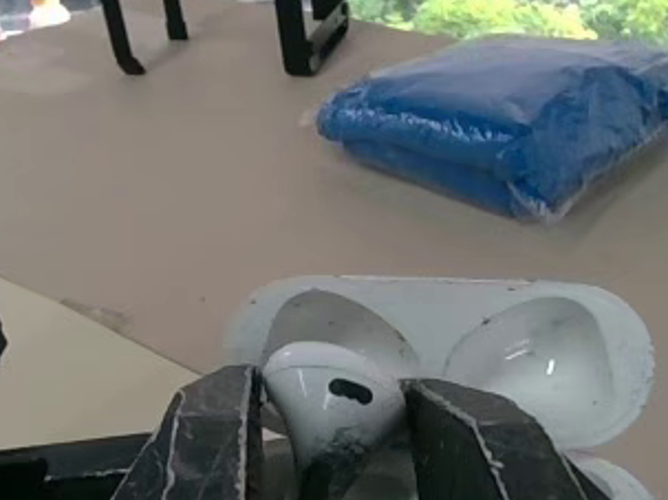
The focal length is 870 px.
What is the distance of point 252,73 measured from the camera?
600mm

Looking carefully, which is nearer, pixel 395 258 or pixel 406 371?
pixel 406 371

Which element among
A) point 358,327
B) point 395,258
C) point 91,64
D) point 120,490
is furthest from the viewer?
point 91,64

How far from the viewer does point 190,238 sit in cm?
42.1

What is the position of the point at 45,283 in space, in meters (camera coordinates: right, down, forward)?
(-0.134, 0.016, 0.395)

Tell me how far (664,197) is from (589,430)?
36.1 cm

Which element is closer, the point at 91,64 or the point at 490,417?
the point at 490,417

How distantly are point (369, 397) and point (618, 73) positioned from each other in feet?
1.29

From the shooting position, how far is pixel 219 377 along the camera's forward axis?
3.69 inches

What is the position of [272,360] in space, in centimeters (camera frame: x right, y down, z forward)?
(-0.7, 1.3, 10.0)

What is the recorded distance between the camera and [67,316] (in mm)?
372

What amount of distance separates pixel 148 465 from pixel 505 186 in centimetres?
36.0

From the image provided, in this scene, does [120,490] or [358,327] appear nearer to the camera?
[120,490]

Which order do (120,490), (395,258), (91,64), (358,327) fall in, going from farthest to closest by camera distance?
(91,64) > (395,258) > (358,327) > (120,490)

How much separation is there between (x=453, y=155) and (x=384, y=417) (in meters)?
0.34

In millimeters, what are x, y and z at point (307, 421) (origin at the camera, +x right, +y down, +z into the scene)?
(-3, 19, 93)

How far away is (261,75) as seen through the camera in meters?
0.59

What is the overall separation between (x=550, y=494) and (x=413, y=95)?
387 millimetres

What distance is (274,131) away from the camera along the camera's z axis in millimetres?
521

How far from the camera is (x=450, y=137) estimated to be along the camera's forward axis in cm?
42.5

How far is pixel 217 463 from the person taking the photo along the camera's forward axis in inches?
2.84

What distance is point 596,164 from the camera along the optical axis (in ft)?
1.35
